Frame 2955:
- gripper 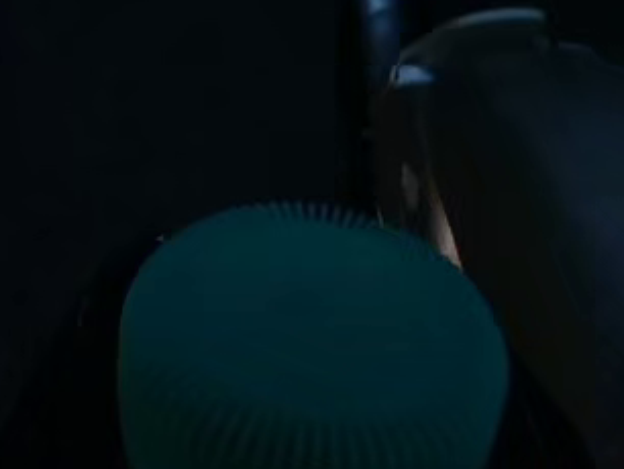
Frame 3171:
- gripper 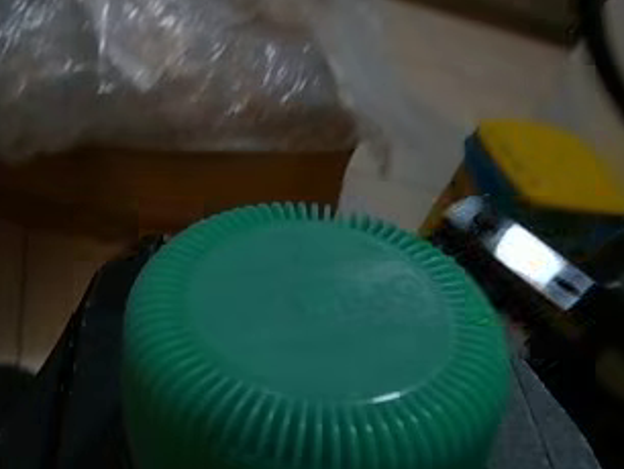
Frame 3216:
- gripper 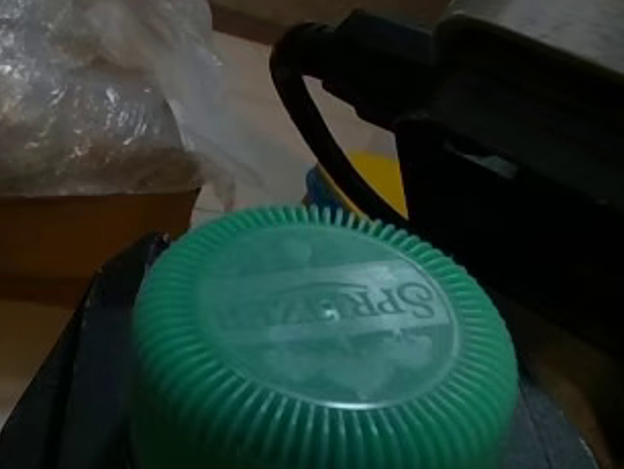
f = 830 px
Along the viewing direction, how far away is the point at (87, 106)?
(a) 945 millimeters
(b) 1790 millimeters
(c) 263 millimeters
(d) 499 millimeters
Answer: (a) 945 millimeters
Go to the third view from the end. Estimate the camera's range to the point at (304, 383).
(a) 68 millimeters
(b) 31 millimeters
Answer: (a) 68 millimeters
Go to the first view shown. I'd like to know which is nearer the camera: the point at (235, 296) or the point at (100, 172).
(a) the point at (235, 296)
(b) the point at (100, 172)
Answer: (a) the point at (235, 296)
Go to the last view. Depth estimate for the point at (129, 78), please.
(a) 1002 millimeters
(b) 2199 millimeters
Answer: (a) 1002 millimeters
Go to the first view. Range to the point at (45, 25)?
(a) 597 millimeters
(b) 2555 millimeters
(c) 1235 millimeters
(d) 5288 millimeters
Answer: (a) 597 millimeters
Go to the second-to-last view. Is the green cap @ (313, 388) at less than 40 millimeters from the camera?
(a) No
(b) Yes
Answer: (a) No
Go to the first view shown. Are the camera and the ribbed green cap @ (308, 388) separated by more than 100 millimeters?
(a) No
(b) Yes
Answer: (a) No
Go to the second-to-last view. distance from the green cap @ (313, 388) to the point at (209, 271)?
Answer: 15 millimeters
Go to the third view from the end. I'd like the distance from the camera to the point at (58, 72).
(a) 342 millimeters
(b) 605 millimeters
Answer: (b) 605 millimeters
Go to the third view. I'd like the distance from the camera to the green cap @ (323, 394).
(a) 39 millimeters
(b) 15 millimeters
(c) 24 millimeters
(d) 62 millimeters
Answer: (d) 62 millimeters
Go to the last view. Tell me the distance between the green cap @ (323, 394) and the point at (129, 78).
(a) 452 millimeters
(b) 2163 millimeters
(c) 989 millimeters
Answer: (c) 989 millimeters
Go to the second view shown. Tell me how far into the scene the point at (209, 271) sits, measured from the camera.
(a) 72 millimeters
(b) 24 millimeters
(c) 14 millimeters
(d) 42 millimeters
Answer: (a) 72 millimeters
